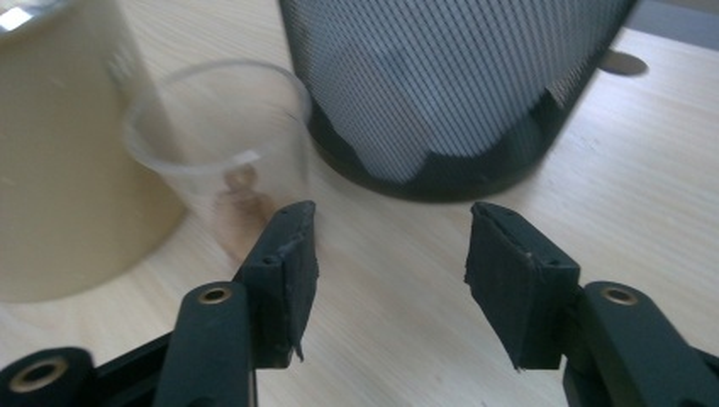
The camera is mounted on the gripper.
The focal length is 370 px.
What's the depth to point (77,146)?
(1) 6.0 inches
(2) 12.8 inches
=> 1
I'd like to know the distance between point (185,321) and point (714,155).
(1) 13.8 inches
(2) 8.9 inches
=> 1
how far away is point (426,75) from the camera in this shot
(1) 1.9 inches
(2) 3.6 inches
(3) 6.9 inches
(4) 13.3 inches
=> 3
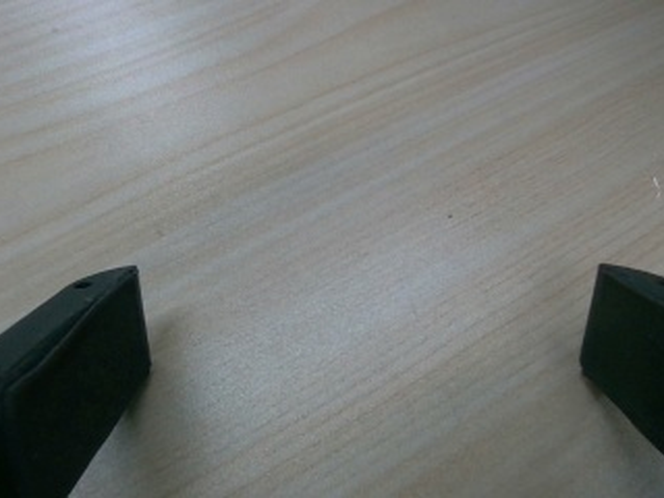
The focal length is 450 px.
What's the depth to point (582,453)?
(1) 6.8 inches
(2) 4.0 inches
=> 2
I'd like to know the distance between point (339,457) and point (582,453).
(1) 4.4 inches
(2) 2.2 inches
(3) 1.1 inches
(4) 9.0 inches
=> 2
how far away is point (596,65) from the camera in this shot
(1) 2.7 inches
(2) 6.0 inches
(3) 4.0 inches
=> 2
